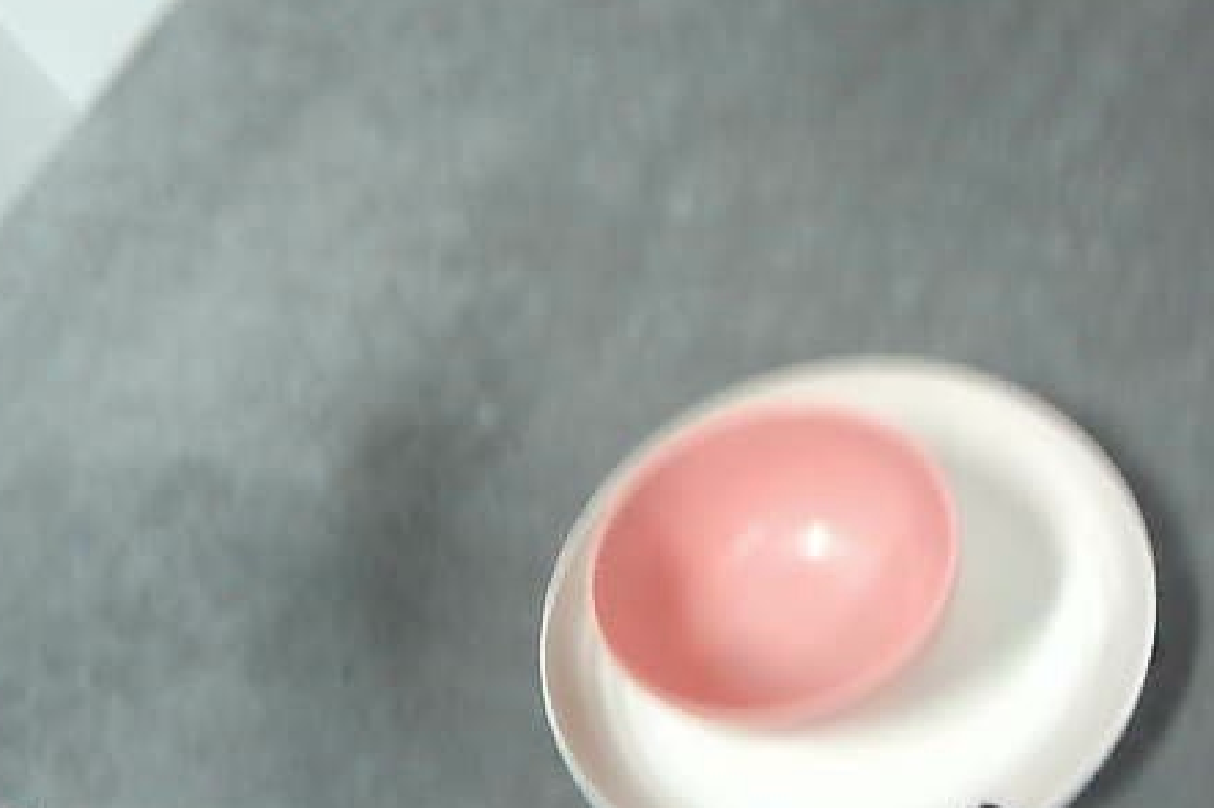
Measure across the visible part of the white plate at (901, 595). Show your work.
Real span ≈ 20.3 cm
Edges: (582, 786), (1114, 468)
Span in pixels = √((1114 - 582)² + (786 - 468)²) = 620 px
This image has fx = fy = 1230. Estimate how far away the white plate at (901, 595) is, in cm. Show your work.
Depth = focal length × real span / span in pixels = 1230 × 20.3 / 620 = 40.3 cm
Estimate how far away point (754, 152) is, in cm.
57.0
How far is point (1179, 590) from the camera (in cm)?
39.4
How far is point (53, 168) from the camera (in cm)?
86.6
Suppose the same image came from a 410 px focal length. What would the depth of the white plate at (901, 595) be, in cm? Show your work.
Depth = focal length × real span / span in pixels = 410 × 20.3 / 620 = 13.4 cm
